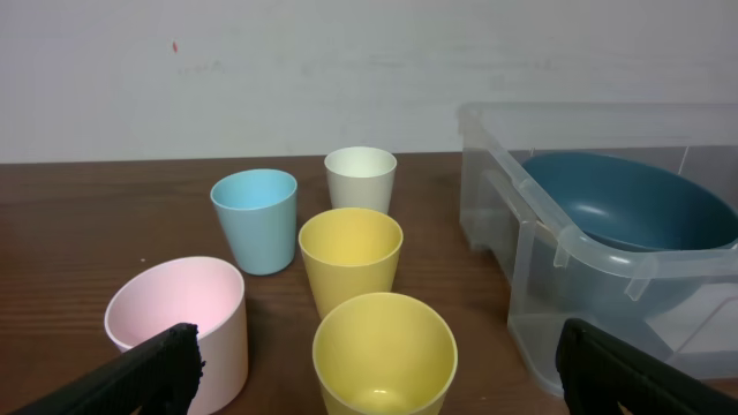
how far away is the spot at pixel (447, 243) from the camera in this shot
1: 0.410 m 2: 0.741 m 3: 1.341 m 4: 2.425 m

1

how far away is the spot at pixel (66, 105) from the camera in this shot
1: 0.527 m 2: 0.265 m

1

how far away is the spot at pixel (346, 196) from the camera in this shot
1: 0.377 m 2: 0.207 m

1

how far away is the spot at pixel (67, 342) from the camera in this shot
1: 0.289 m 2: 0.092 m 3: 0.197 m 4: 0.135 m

1

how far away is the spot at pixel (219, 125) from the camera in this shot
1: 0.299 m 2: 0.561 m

2

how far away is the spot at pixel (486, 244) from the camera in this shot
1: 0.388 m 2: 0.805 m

1

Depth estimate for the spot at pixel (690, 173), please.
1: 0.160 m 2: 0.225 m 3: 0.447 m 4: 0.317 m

3

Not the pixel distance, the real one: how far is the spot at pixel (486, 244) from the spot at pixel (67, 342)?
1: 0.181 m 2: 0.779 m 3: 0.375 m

3

